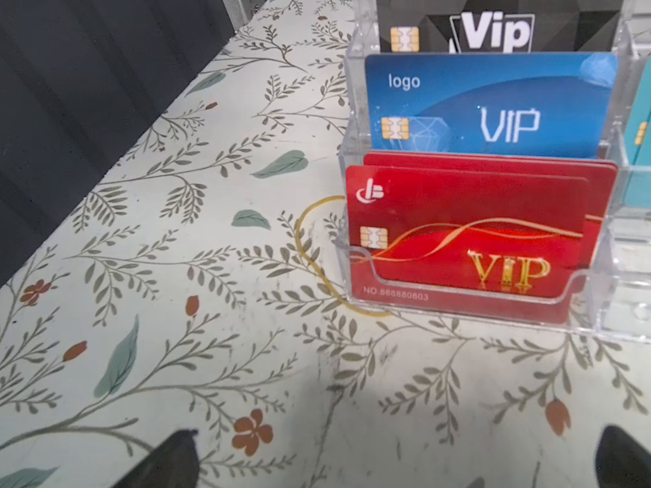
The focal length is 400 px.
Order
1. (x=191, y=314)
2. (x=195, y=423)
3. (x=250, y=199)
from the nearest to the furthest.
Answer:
(x=195, y=423), (x=191, y=314), (x=250, y=199)

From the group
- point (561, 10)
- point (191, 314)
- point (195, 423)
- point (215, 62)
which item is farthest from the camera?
point (215, 62)

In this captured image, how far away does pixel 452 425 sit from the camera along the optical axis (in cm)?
13.7

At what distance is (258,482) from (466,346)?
0.085m

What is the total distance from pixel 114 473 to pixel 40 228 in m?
0.199

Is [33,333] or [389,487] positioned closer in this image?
[389,487]

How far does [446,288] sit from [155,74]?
12.51 inches

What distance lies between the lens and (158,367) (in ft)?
0.595

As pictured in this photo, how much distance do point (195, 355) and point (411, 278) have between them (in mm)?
94

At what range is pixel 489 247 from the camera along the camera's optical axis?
14.1cm

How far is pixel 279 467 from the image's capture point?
0.146m

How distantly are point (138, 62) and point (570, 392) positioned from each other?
365 millimetres

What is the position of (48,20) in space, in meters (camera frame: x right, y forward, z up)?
(-0.173, 0.284, 0.134)

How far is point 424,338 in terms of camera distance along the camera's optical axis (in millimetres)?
158

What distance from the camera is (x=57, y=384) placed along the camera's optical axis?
0.190m

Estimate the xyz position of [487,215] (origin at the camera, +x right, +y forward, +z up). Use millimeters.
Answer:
(59, 136, 9)

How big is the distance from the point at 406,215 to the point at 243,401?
9.0 cm

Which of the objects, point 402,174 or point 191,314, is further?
point 191,314

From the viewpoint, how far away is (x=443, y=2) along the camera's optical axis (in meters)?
0.136

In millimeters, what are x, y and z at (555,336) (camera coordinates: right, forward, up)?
(89, 144, -34)

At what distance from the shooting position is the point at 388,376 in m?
0.153

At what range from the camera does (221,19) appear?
42.0 centimetres
